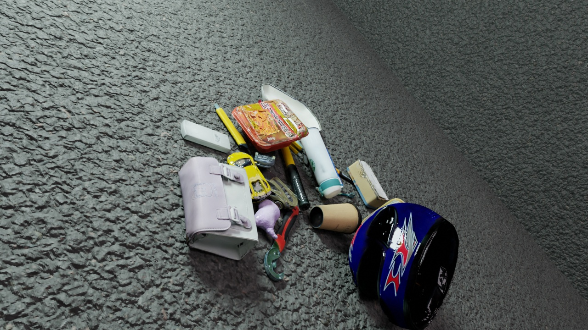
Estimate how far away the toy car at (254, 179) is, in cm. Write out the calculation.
Edges: (234, 152), (266, 198)
Real size across the line of sight: about 13.8 cm
Size in pixels = sqrt((266 - 234)^2 + (198 - 152)^2) = 56 px
Focal length: about 420 px
Distance = focal length * real size / size in pixels = 420 * 13.8 / 56 = 103.5 cm
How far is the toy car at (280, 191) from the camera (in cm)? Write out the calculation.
Edges: (266, 179), (294, 207)
Real size across the line of sight: about 10.3 cm
Size in pixels = sqrt((294 - 266)^2 + (207 - 179)^2) = 40 px
Distance = focal length * real size / size in pixels = 420 * 10.3 / 40 = 108.2 cm
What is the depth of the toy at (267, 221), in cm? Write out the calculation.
Edges: (265, 199), (274, 239)
Real size across the line of sight: about 9.9 cm
Size in pixels = sqrt((274 - 265)^2 + (239 - 199)^2) = 41 px
Distance = focal length * real size / size in pixels = 420 * 9.9 / 41 = 101.4 cm
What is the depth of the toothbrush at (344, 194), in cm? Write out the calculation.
Edges: (316, 190), (355, 194)
Real size across the line of sight: about 12.5 cm
Size in pixels = sqrt((355 - 316)^2 + (194 - 190)^2) = 39 px
Distance = focal length * real size / size in pixels = 420 * 12.5 / 39 = 134.6 cm
